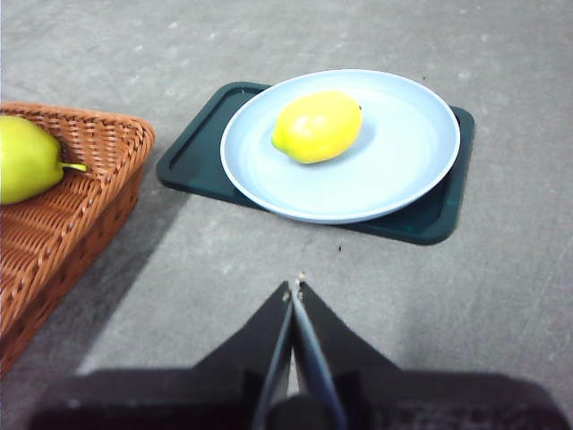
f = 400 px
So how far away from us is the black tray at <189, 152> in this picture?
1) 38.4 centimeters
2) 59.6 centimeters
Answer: 1)
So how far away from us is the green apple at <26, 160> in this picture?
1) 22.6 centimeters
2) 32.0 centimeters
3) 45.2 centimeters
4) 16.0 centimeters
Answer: 2)
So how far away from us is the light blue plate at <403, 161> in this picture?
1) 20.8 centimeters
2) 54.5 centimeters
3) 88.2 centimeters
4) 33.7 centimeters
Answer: 4)
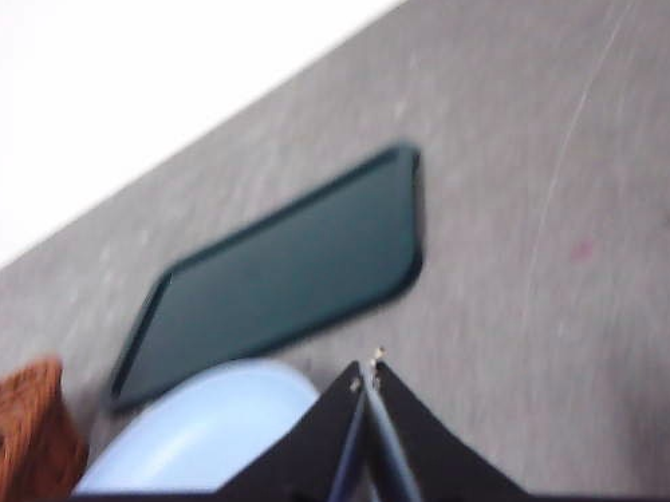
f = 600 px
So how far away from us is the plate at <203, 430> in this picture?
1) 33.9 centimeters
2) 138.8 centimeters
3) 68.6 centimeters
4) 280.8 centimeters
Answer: 1)
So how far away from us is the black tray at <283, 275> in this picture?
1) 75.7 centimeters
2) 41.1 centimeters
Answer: 2)
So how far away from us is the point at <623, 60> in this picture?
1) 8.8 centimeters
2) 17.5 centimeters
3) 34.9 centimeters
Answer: 3)
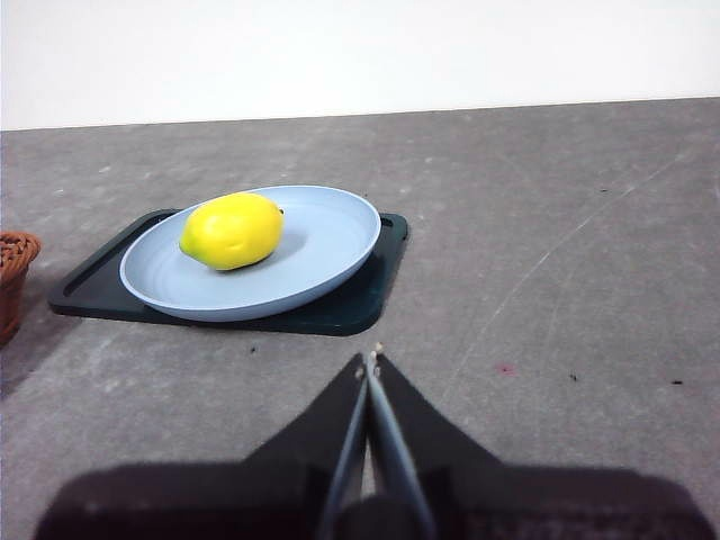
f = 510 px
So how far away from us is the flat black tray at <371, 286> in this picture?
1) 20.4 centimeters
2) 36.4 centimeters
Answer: 2)
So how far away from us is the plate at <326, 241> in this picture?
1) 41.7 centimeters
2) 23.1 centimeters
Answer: 1)
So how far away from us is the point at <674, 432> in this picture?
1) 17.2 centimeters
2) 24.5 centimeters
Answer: 2)
